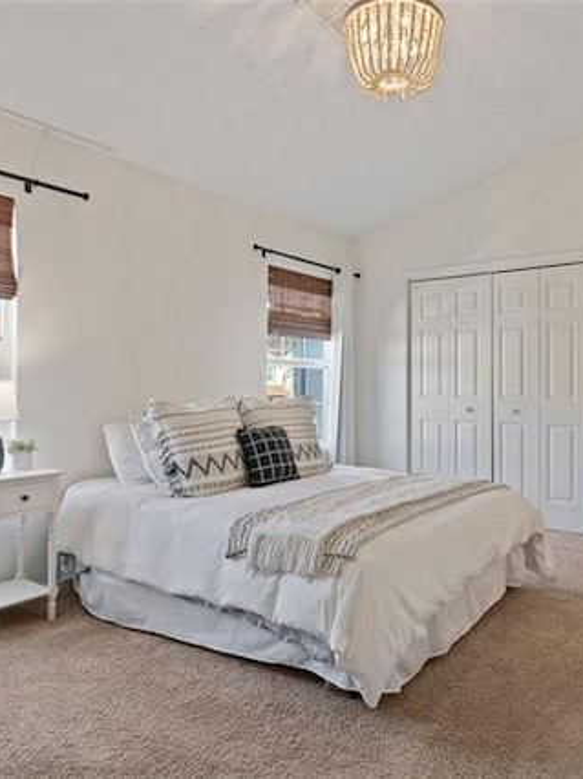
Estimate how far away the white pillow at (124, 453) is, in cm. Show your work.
Endpoints: (113, 422), (135, 485)
Real span ≈ 36.1 cm
Span in pixels = √((135 − 113)² + (485 − 422)²) = 67 px
Focal length ≈ 600 px
Distance from the camera = focal length × real span ÷ span in pixels = 600 × 36.1 ÷ 67 = 323.3 cm
